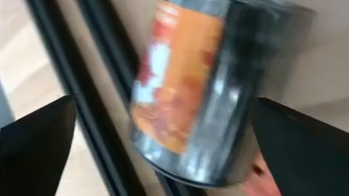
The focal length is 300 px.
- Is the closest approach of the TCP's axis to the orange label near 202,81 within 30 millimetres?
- yes
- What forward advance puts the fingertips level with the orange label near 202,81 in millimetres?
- 21 millimetres
